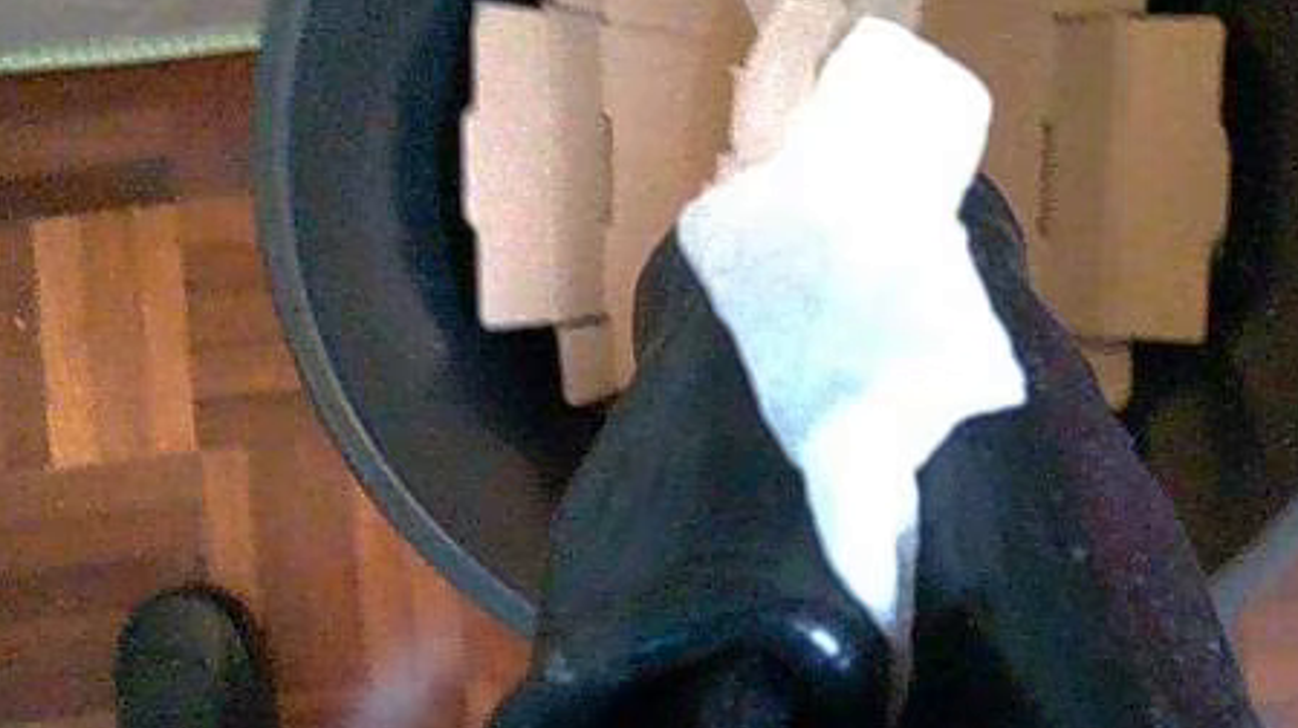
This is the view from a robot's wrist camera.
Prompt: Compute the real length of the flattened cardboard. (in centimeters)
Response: 9.7

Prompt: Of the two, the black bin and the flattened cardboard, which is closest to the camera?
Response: black bin

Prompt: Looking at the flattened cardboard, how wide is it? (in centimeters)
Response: 5.8

